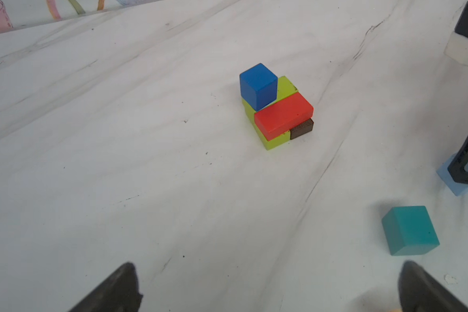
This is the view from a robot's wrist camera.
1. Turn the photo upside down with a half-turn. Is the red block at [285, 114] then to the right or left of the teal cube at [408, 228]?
right
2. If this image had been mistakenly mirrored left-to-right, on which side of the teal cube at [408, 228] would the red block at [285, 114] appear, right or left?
right
